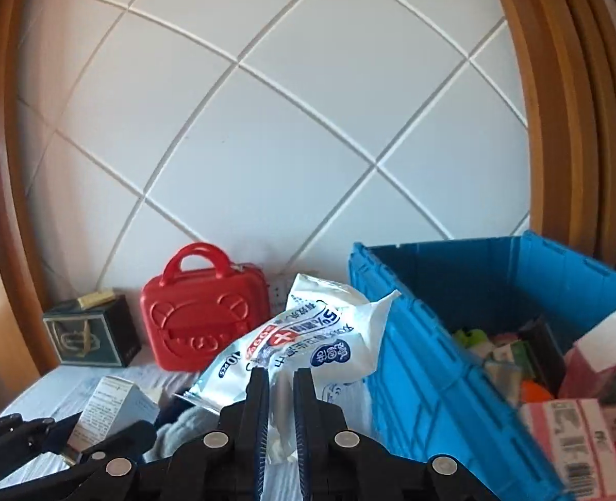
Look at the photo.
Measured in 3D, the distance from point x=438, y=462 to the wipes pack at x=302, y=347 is 0.078m.
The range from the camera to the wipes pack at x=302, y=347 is 0.131m.
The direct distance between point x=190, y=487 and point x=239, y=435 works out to 0.025m.
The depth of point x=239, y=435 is 0.077m.
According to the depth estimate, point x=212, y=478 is 0.061m from the camera.
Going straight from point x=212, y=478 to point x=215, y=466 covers 0.004m.
